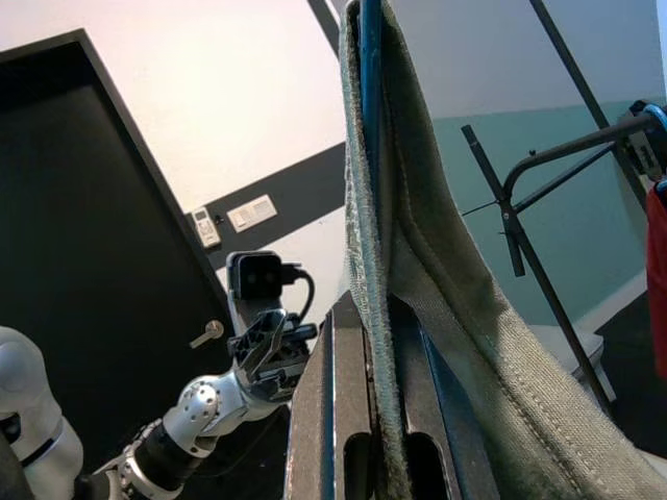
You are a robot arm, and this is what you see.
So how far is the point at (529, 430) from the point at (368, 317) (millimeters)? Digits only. 47
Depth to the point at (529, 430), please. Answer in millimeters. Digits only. 91
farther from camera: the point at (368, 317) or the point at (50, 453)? point at (50, 453)
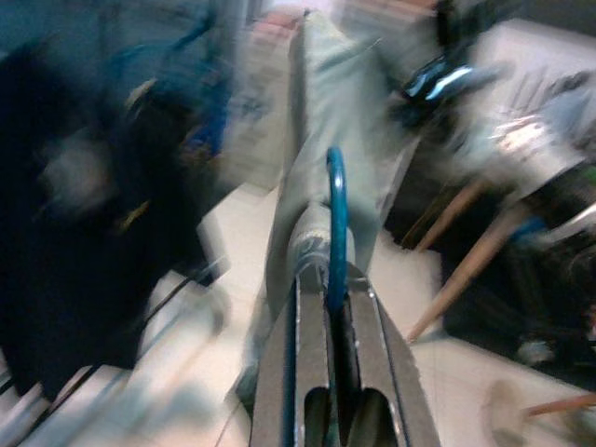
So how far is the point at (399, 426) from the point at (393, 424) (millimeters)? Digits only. 1
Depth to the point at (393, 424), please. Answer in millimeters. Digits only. 62
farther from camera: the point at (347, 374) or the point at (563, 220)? point at (563, 220)
